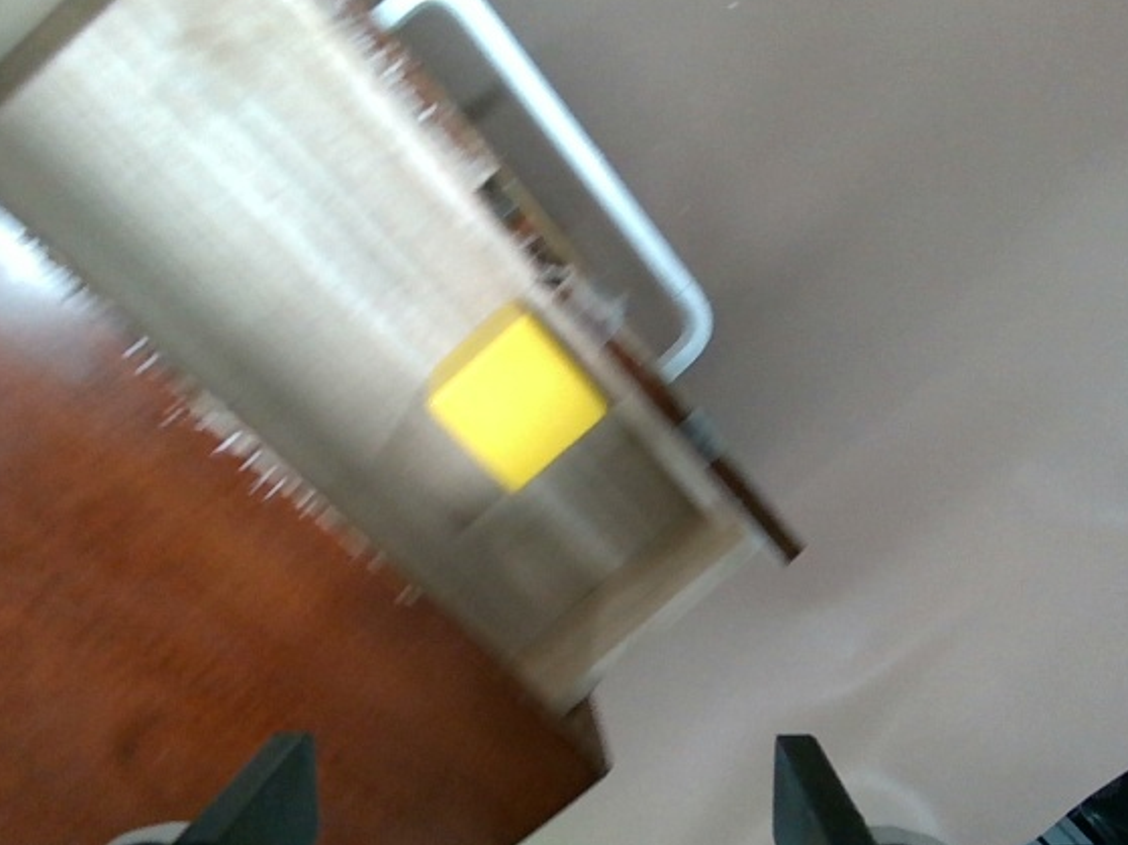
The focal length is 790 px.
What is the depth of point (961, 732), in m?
0.62
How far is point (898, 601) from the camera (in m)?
0.56
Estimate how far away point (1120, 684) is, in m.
0.63
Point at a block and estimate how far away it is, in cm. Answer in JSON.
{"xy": [516, 401], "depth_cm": 30.2}
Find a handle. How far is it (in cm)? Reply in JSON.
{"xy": [587, 158], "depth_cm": 42.5}
